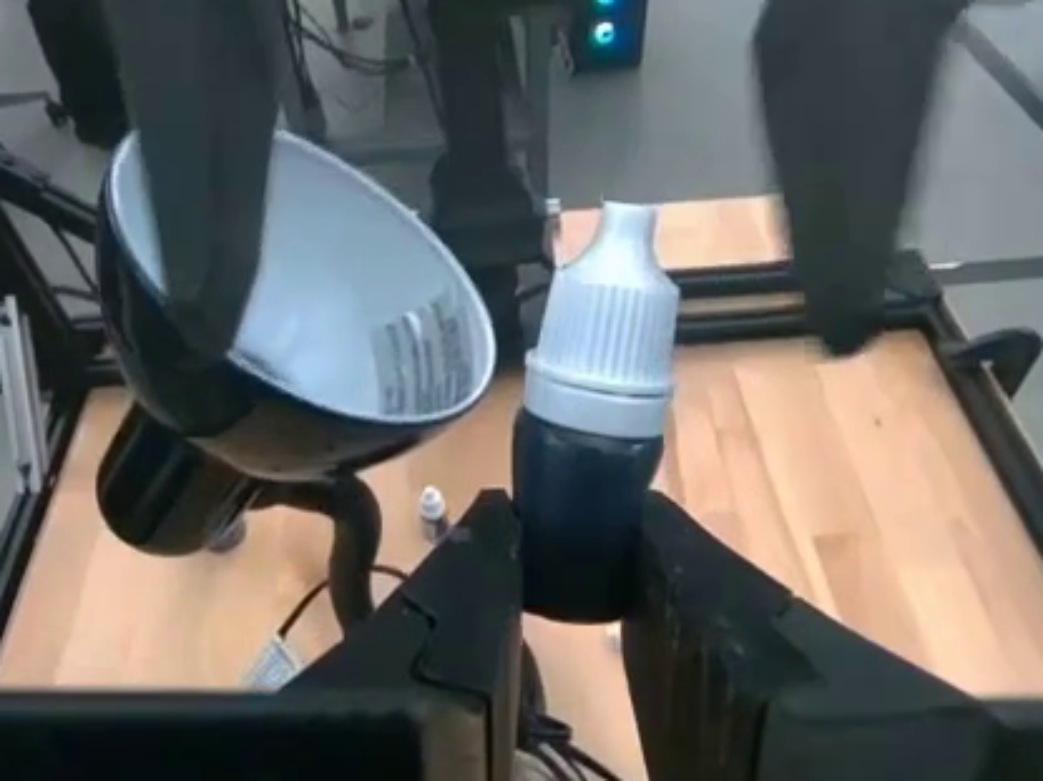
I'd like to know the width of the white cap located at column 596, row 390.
Approx. 1.5 centimeters.
